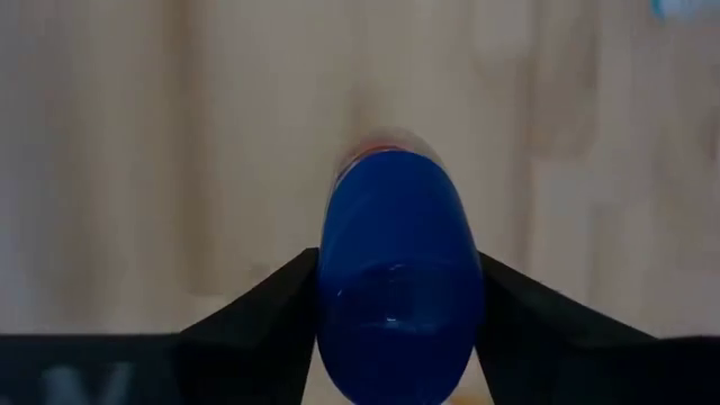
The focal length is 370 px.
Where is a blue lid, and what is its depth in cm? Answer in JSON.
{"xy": [396, 270], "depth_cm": 7.7}
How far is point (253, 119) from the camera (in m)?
0.279
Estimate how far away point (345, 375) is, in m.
0.084
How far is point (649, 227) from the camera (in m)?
0.287
